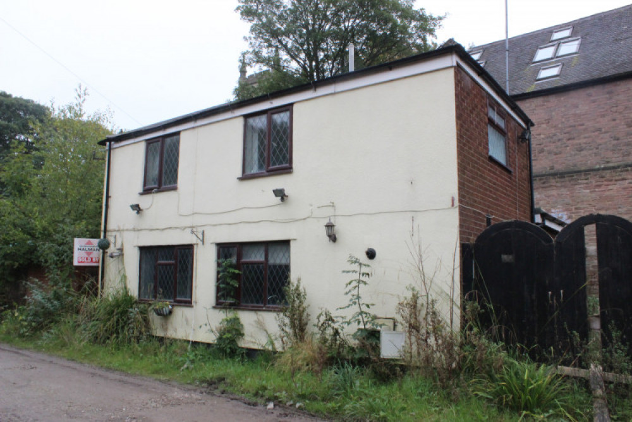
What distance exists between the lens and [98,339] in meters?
10.1

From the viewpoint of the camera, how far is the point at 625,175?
46.5 feet

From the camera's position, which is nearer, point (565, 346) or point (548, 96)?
point (565, 346)

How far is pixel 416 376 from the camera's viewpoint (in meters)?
6.17

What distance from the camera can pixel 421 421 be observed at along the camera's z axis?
5195 millimetres

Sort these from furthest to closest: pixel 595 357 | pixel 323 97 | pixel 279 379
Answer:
pixel 323 97 > pixel 279 379 > pixel 595 357

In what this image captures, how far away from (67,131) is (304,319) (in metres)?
12.0

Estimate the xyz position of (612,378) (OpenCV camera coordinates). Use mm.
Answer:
(3116, 1752, 5098)

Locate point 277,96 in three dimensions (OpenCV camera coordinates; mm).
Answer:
(-717, -2145, 9102)

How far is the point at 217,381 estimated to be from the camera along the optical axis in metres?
7.41

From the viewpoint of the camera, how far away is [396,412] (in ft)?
17.8

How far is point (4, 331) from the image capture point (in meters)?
12.2

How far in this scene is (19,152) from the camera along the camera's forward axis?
53.4 feet

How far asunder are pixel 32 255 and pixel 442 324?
12497 millimetres

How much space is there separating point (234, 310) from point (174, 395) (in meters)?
2.46

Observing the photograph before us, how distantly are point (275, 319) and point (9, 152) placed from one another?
28.2 m

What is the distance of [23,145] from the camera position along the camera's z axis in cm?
1577

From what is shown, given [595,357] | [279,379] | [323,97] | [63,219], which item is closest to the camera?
[595,357]

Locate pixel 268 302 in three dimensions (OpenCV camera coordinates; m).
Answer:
(-0.86, 1.63, 8.72)

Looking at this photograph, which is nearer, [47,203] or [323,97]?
[323,97]

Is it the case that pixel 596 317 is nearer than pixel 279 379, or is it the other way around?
pixel 596 317

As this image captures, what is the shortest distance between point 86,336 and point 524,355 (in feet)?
27.9

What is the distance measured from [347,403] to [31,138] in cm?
1626
